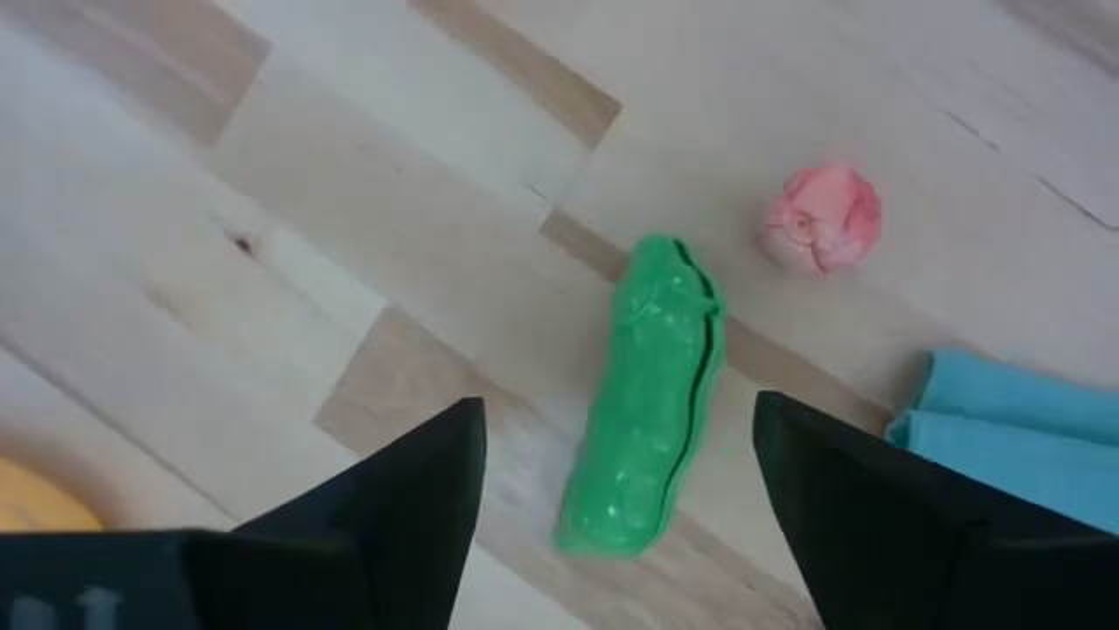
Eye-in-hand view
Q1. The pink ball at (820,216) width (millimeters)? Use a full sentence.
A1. To fit around the pink ball at (820,216), the fingers should spread 25 mm.

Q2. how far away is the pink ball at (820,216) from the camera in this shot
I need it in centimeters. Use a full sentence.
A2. Looking through the camera, the pink ball at (820,216) is about 13.7 cm away.

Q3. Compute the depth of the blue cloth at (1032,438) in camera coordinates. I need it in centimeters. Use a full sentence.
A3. The blue cloth at (1032,438) appears at a camera distance of 14.1 cm.

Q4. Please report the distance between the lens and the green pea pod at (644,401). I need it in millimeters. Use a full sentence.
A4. The distance between the lens and the green pea pod at (644,401) is 141 mm.

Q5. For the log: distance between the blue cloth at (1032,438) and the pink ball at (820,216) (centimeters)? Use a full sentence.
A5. The blue cloth at (1032,438) and the pink ball at (820,216) sit about 7.8 cm from each other.

